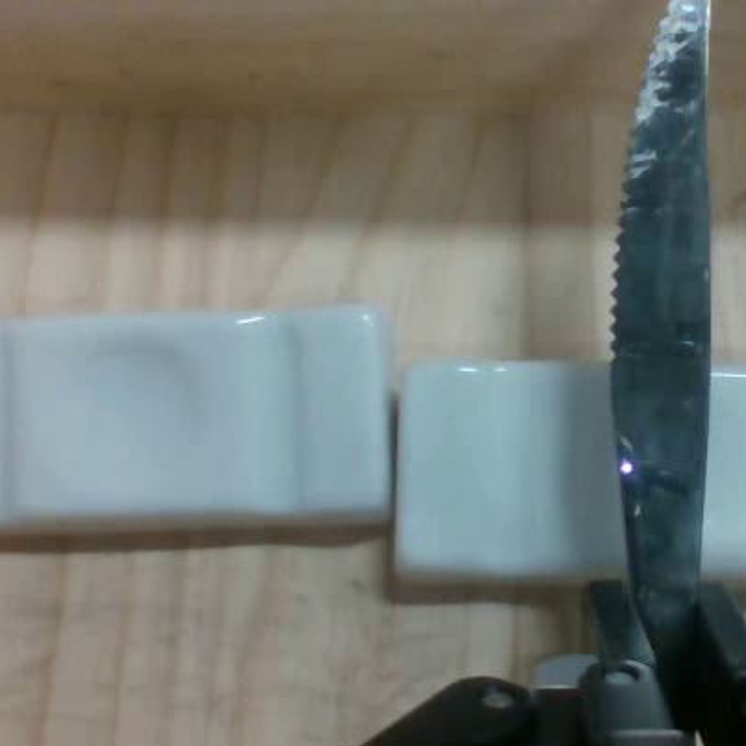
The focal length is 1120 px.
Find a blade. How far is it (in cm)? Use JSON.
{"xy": [663, 258], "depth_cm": 17.4}
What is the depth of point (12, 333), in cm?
22.7
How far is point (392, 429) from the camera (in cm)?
22.4
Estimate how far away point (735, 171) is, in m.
0.249
